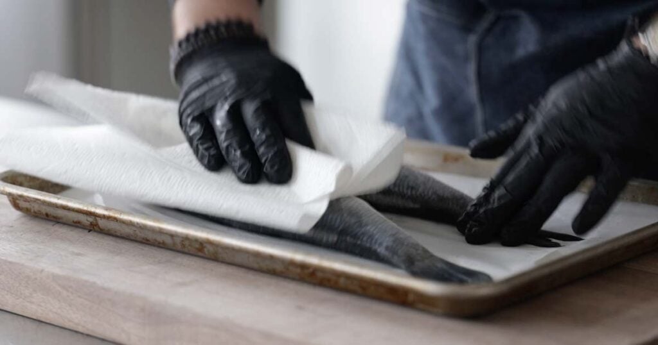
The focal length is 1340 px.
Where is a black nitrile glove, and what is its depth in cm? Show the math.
Location: (243, 109)
Endpoints: (204, 47), (284, 182)
Span in the image = √((284 − 204)² + (182 − 47)²) = 157 px
Real span ≈ 15.5 cm
Distance = focal length × real span ÷ span in the image = 1340 × 15.5 ÷ 157 = 132.3 cm
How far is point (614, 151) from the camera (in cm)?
125.8
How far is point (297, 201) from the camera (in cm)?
122.6
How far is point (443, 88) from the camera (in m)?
1.905
